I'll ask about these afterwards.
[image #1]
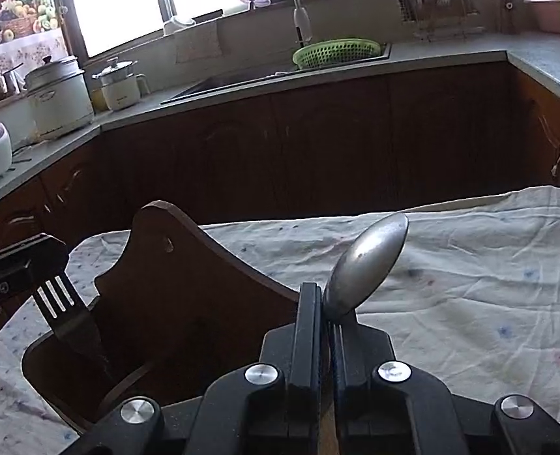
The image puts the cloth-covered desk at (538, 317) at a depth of 23 cm.
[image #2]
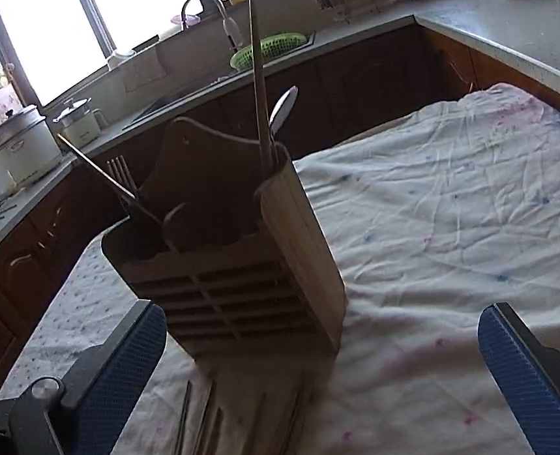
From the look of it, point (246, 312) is 26 cm from the camera.
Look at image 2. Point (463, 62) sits 76 cm from the camera.
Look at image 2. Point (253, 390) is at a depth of 27 cm.
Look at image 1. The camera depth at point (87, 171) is 130 cm.
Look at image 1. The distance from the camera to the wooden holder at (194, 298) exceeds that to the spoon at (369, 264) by 5 cm.
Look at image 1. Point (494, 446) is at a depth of 6 cm.
